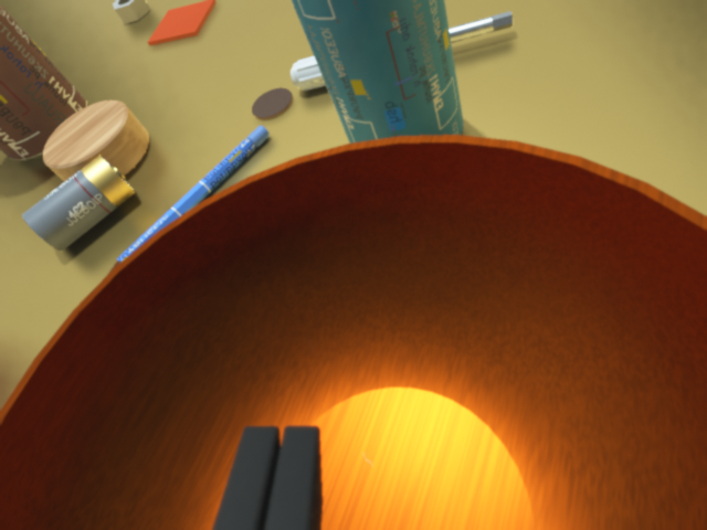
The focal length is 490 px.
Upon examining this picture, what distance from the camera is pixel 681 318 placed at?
0.113 meters

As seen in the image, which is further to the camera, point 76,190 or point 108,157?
point 108,157

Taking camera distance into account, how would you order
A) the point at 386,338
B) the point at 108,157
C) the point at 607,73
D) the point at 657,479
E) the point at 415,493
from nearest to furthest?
the point at 657,479
the point at 415,493
the point at 386,338
the point at 607,73
the point at 108,157

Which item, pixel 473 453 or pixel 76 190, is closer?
pixel 473 453

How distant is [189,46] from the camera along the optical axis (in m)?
0.362

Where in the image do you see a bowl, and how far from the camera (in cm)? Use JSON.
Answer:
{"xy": [392, 339], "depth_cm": 16.9}

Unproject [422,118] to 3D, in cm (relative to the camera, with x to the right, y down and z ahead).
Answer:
(2.7, -5.8, 19.4)

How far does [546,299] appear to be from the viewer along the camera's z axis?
0.467 feet

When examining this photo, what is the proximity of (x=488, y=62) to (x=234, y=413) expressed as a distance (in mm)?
206

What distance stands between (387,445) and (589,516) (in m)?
0.058

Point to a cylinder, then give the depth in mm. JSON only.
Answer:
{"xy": [96, 138], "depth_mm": 280}

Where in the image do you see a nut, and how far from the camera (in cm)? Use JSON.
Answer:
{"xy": [130, 9], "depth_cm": 41.4}

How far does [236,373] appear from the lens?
0.170m

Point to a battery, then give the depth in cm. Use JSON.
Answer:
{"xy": [78, 203], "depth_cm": 25.4}

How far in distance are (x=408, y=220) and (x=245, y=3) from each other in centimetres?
30.1

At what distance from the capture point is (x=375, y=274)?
169 millimetres

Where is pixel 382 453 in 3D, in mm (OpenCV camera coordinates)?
(9, 59, 152)

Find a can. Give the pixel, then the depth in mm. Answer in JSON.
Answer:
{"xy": [386, 65], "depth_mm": 173}

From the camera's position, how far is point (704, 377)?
109mm

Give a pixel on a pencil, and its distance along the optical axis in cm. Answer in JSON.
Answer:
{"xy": [202, 187], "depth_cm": 25.2}

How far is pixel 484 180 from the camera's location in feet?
0.462

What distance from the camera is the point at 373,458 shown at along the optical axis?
0.152m

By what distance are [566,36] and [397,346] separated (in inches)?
7.18
